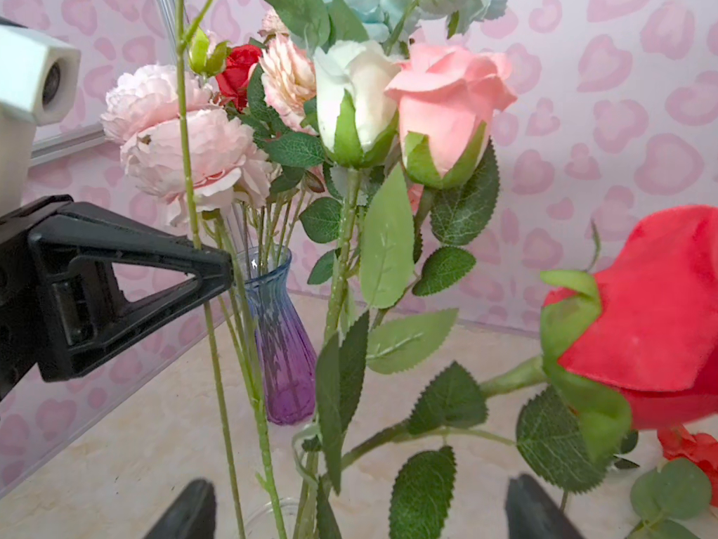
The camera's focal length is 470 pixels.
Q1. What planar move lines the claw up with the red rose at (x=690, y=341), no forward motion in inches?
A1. right: 2.9; up: 0.9

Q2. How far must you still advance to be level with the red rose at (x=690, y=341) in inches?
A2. 0.7

